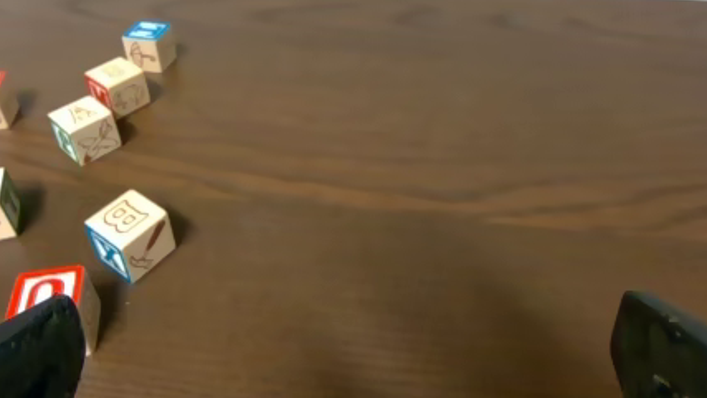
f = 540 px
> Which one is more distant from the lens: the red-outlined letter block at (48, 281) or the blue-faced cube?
the blue-faced cube
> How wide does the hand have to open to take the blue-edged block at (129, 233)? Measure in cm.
about 4.2 centimeters
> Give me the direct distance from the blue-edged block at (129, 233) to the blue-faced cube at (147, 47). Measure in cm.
about 19.6 centimeters
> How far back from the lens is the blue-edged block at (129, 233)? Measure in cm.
about 26.5 centimeters
